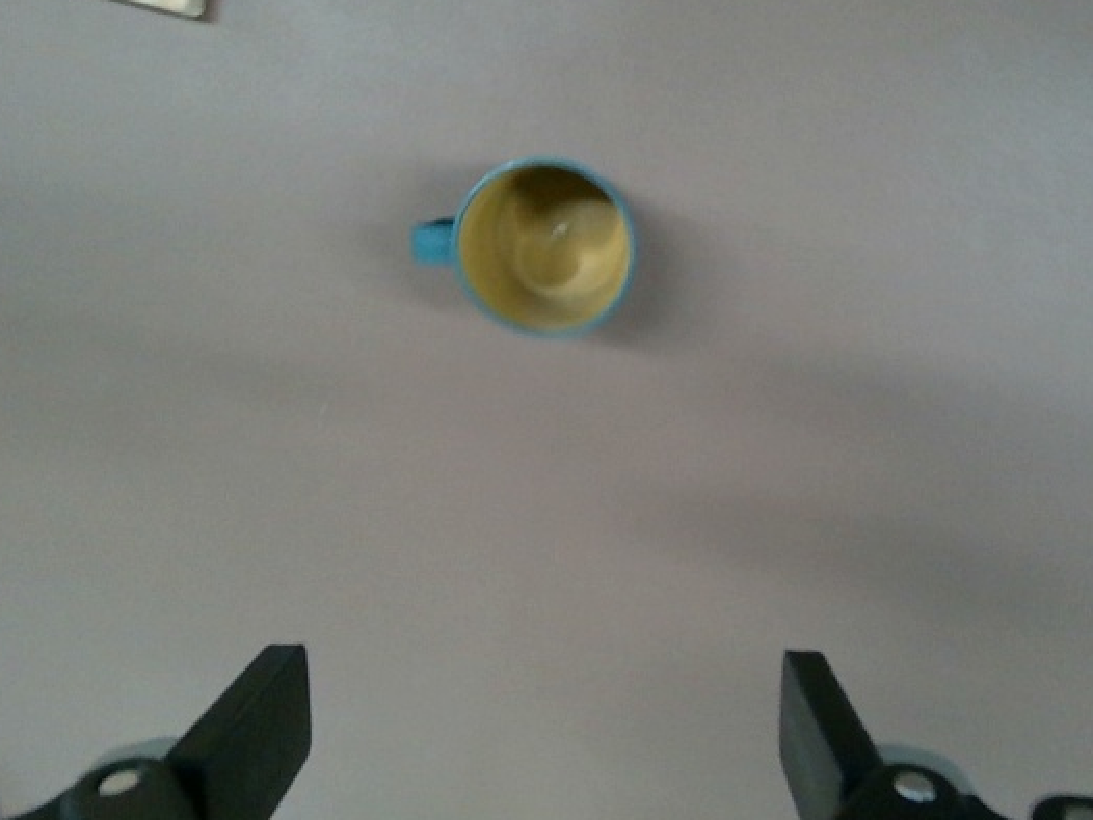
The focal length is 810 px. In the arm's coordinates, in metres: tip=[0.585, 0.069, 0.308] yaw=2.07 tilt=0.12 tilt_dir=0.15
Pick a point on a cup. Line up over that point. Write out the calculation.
Cup: at (539, 241)
Spot straight below the gripper: (603, 354)
Error right in the image ≈ -0.036 m
Error up in the image ≈ 0.066 m
Image right, in the arm's axes = (cos(yaw), sin(yaw)) = (cos(2.07), sin(2.07)) = (-0.479, 0.878)
Image up, in the arm's axes = (-sin(yaw), cos(yaw)) = (-0.878, -0.479)
Move = error right * image right + error up * image up = -0.036 * (-0.479, 0.878) + 0.066 * (-0.878, -0.479) = (-0.041, -0.063) m
Goal = tip + move = (0.585, 0.069) + (-0.041, -0.063) = (0.544, 0.006) m
Length of the move = sqrt((-0.041)^2 + (-0.063)^2) = 0.075 m
Already lined up (within 0.02 m)? 0.075 >= 0.02, so no
